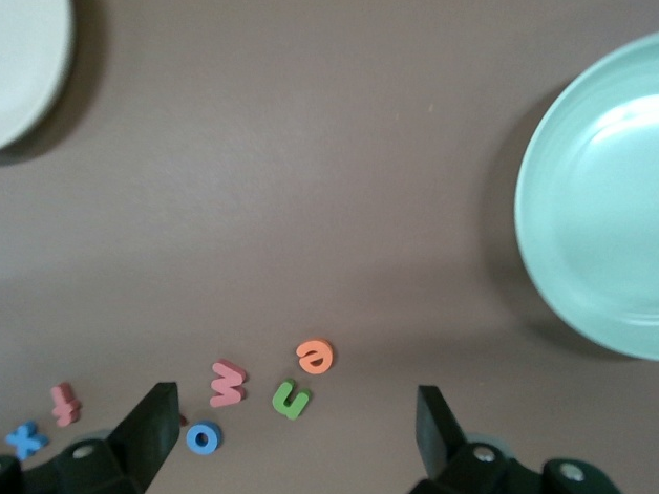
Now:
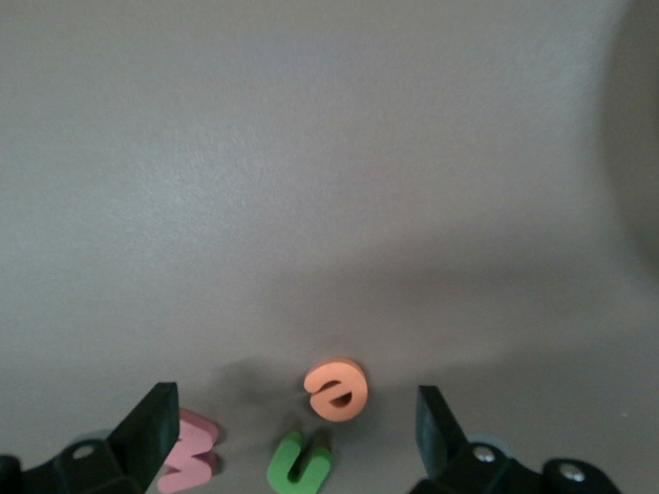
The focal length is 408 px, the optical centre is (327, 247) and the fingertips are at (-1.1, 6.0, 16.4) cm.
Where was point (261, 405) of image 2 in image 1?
[270, 361]
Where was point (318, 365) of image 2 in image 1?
[304, 341]
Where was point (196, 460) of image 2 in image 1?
[232, 390]
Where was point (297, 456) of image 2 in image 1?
[290, 392]
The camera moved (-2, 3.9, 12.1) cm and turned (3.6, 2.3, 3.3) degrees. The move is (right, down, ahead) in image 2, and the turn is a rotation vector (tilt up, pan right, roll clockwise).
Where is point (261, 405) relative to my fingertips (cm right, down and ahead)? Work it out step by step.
In image 1: (270, 361)
Lens distortion: small
Without the rotation = (270, 361) rotated by (-3.6, -2.3, -3.3) degrees = (259, 394)
Shift in y = 394 - 405 = -11 px
Pixels from centre = 394 - 247 = 147 px
Depth = (focal length × move down - pixels from centre × move ahead) / shift = (408 × 3.9 - 147 × 12.1) / (-11) = (1591.2 - 1778.7) / (-11) = -187.5 / (-11) = 17.0 cm
Right of the camera = (x - centre x) × depth / focal length = (261 - 327) × 17.0 / 408 = -2.8 cm
Down from the camera = (y - centre y) × depth / focal length = (405 - 247) × 17.0 / 408 = 6.6 cm
Offset = (right, down, depth) - fingertips = (-2.8, 6.6, 17.0) - (-1.1, 6.0, 16.4) = (-1.7, 0.6, 0.6) cm
If I closed now, would that point be between the fingertips? maybe
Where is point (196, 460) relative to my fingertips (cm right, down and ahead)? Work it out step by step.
In image 1: (232, 390)
Lens distortion: small
Without the rotation = (232, 390) rotated by (-3.6, -2.3, -3.3) degrees = (221, 427)
Shift in y = 427 - 460 = -33 px
Pixels from centre = 427 - 247 = 180 px
Depth = (focal length × move down - pixels from centre × move ahead) / shift = (408 × 3.9 - 180 × 12.1) / (-33) = (1591.2 - 2178) / (-33) = -586.8 / (-33) = 17.8 cm
Right of the camera ≈ -5.8 cm
Down from the camera ≈ 9.4 cm
Offset = (right, down, depth) - fingertips = (-5.8, 9.4, 17.8) - (-1.1, 6.0, 16.4) = (-4.7, 3.4, 1.4) cm
If I closed now, would that point be between the fingertips? no
